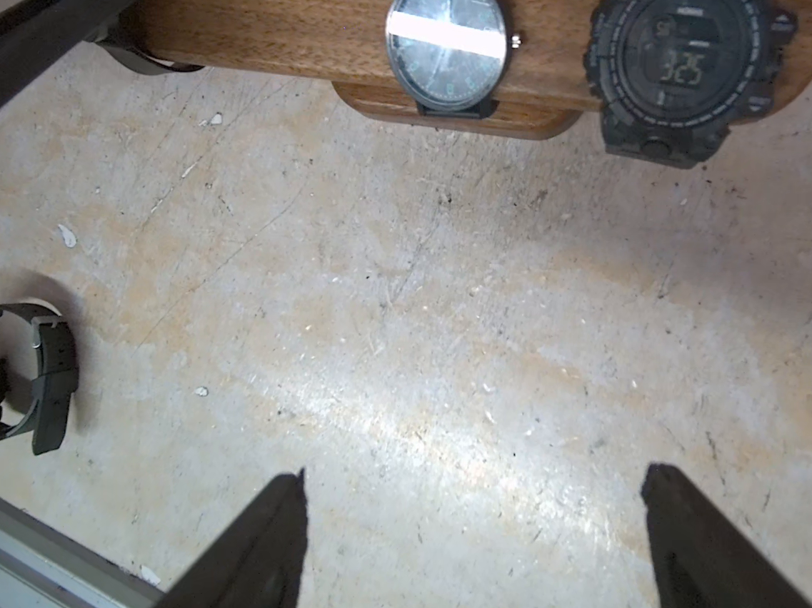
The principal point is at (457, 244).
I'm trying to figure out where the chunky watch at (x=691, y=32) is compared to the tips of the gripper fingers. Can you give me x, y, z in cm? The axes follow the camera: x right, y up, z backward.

(6.0, 10.3, -3.6)

